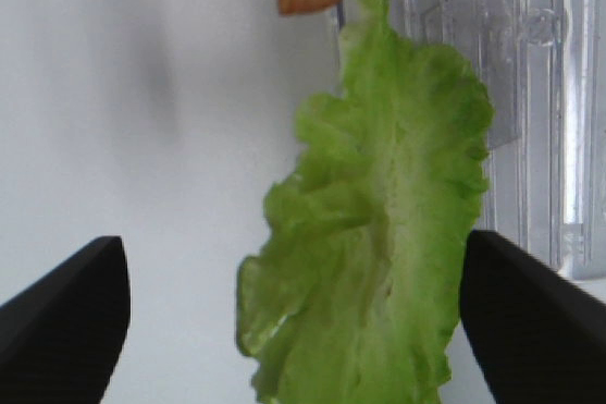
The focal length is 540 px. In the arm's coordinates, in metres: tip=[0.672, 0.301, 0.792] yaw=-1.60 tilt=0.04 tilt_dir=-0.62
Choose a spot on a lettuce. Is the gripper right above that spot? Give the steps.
Lettuce: at (347, 296)
Spot straight below the gripper: (293, 272)
Offset right in the image ≈ 0.012 m
Offset up in the image ≈ -0.003 m
Image right, in the arm's axes = (cos(yaw), sin(yaw)) = (cos(-1.60), sin(-1.60)) = (-0.029, -1.000)
Image up, in the arm's axes = (-sin(yaw), cos(yaw)) = (1.000, -0.029)
Move = offset right × image right + offset up × image up = 0.012 × (-0.029, -1.000) + (-0.003) × (1.000, -0.029) = (-0.003, -0.012) m
New position = tip + move = (0.672, 0.301) + (-0.003, -0.012) = (0.669, 0.289) m
Distance to move = √((-0.003)² + (-0.012)²) = 0.012 m
Lined up (within 0.02 m)? 0.012 < 0.02, so yes
